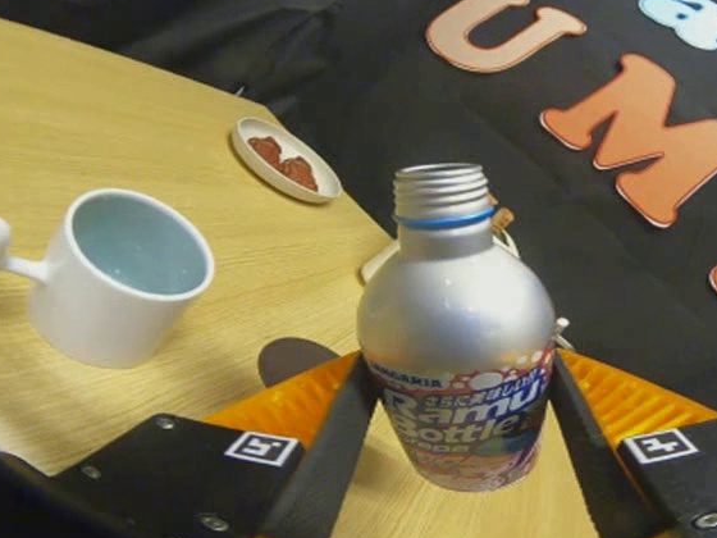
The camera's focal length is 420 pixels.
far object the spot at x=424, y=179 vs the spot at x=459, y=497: the spot at x=459, y=497
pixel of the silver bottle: x=456, y=336
